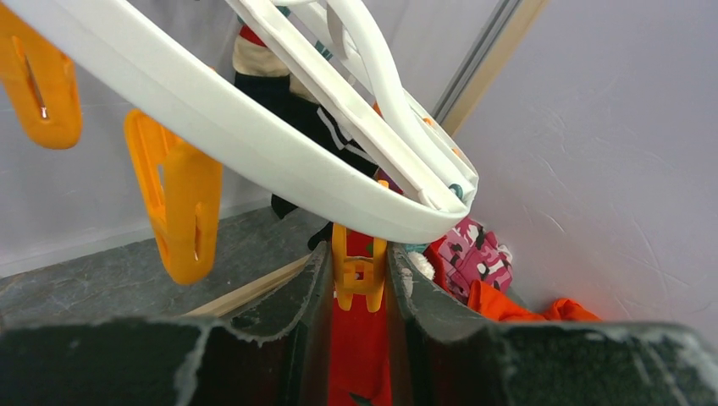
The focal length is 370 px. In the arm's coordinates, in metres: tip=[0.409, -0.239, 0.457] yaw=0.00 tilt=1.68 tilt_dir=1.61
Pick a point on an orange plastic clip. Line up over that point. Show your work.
Orange plastic clip: at (53, 106)
Where the gripper would land: below the image
Error right in the image: about -0.124 m
Error up in the image: about 0.028 m
Image right, in the arm's axes = (cos(yaw), sin(yaw)) = (cos(0.00), sin(0.00)) = (1.000, 0.000)
Image up, in the arm's axes = (-sin(yaw), cos(yaw)) = (0.000, 1.000)
Move = error right * image right + error up * image up = -0.124 * (1.000, 0.000) + 0.028 * (0.000, 1.000) = (-0.124, 0.028) m
Target = tip + move = (0.409, -0.239) + (-0.124, 0.028) = (0.285, -0.211) m
Length of the move = sqrt((-0.124)^2 + 0.028^2) = 0.127 m
Lined up before the move (within 0.02 m)? 0.127 >= 0.02, so no
